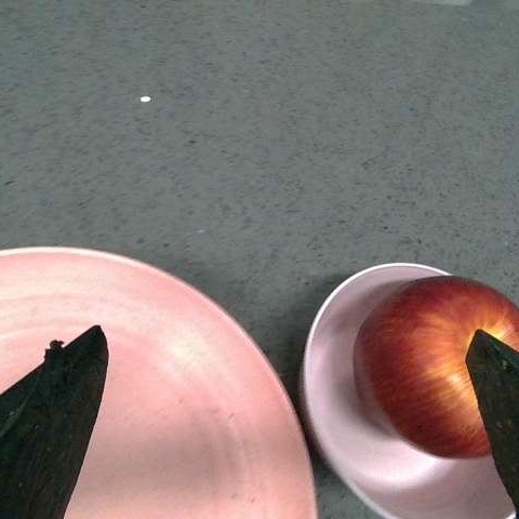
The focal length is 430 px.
which way from the jaws is the plate @ 197,438 in the image, right or left? left
which way from the gripper is the bowl @ 401,481 in the image, left or right? right
When the apple is moved to the plate @ 197,438, does it go right or left in the photo? left
Given the plate @ 197,438, is the apple down or up from it in the picture? up
With the apple as the fixed target, is the bowl @ 401,481 moved down or up in the image? up
